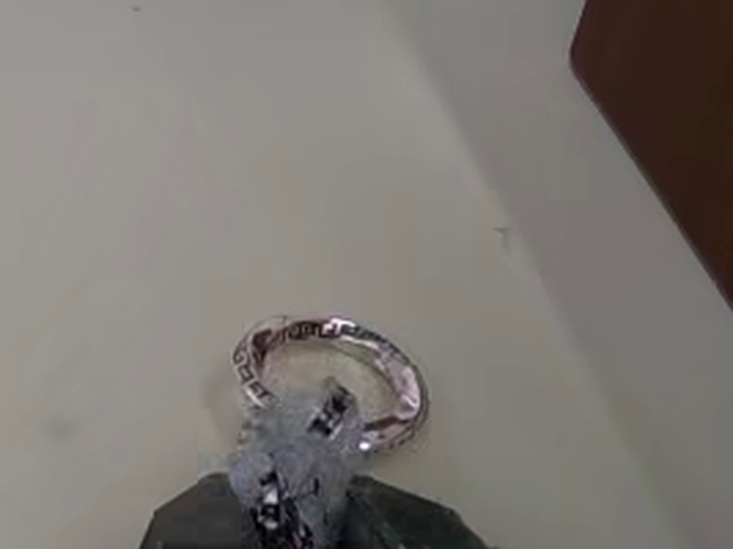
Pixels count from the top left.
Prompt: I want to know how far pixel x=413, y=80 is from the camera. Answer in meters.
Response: Roughly 0.153 m.

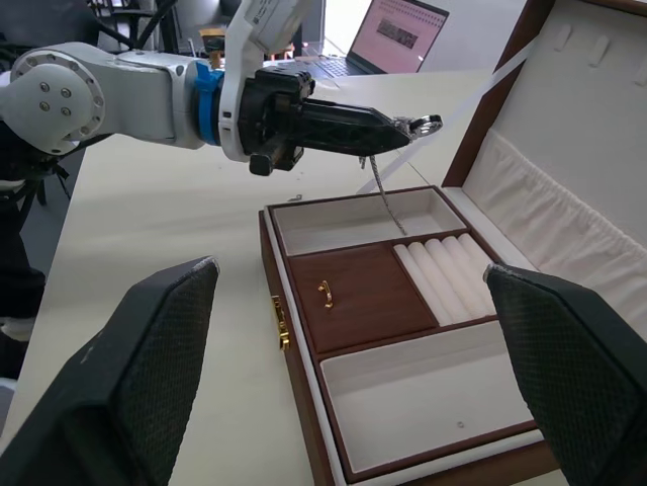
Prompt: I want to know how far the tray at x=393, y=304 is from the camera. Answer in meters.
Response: Roughly 0.247 m.

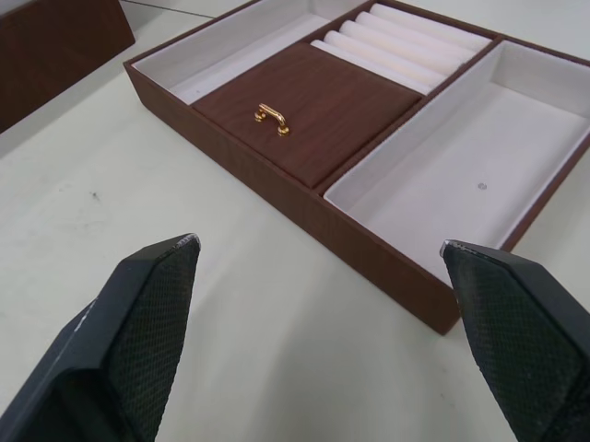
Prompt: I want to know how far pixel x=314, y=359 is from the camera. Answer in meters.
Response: Roughly 0.129 m.

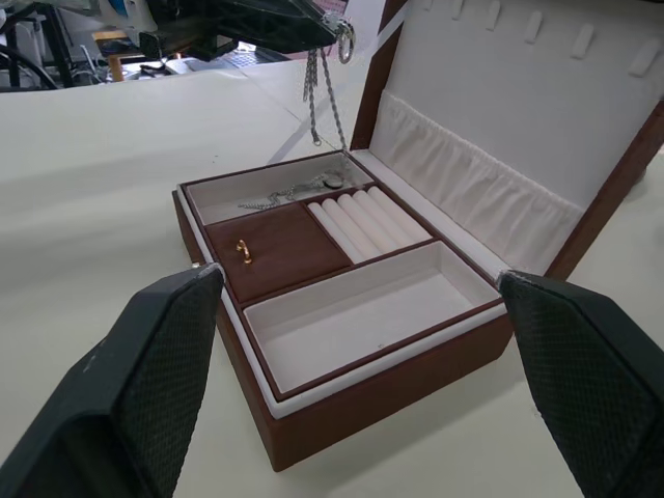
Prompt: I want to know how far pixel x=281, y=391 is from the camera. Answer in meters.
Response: Roughly 0.201 m.

